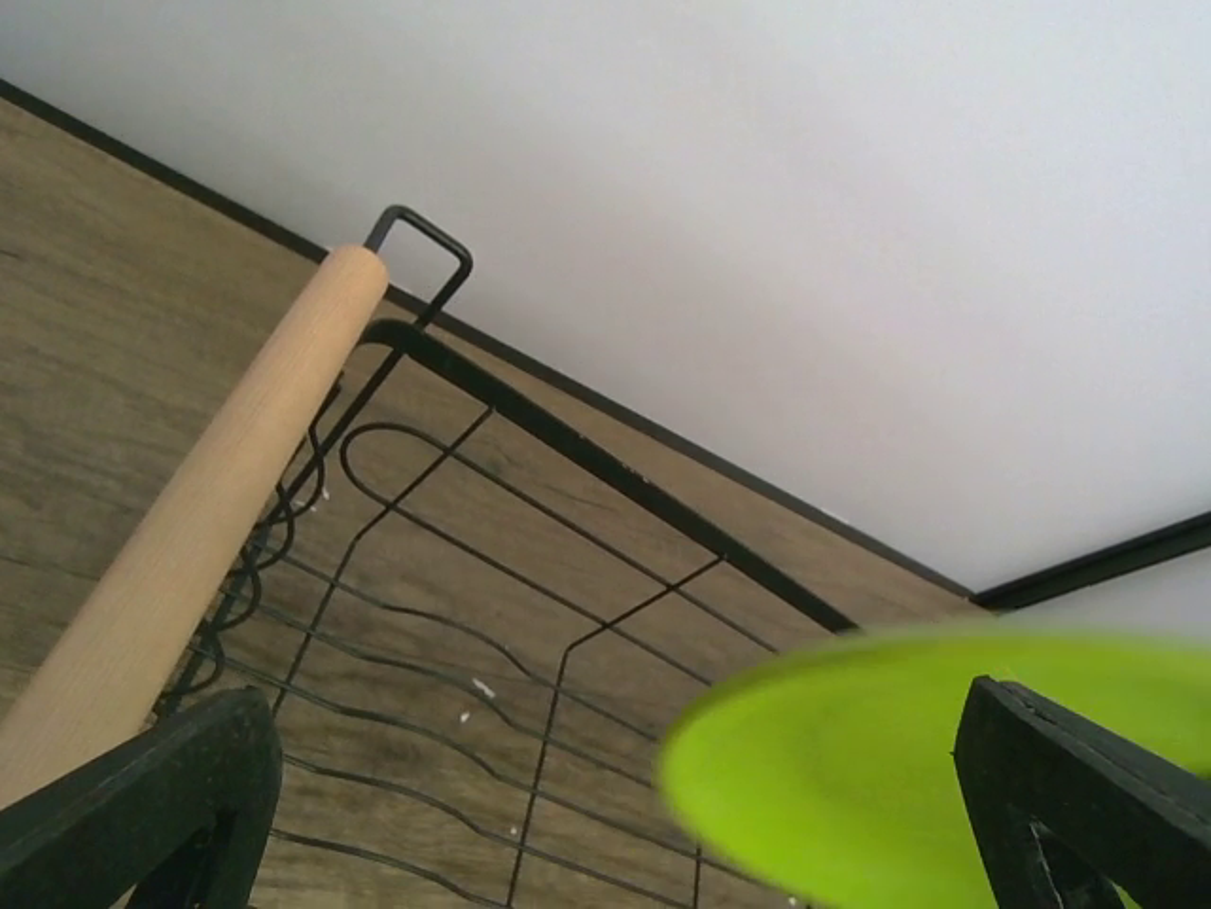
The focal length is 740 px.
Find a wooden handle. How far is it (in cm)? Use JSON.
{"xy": [209, 512], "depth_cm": 15.4}
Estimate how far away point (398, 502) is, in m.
0.388
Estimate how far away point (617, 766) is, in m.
0.437
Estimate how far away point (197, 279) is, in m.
0.404
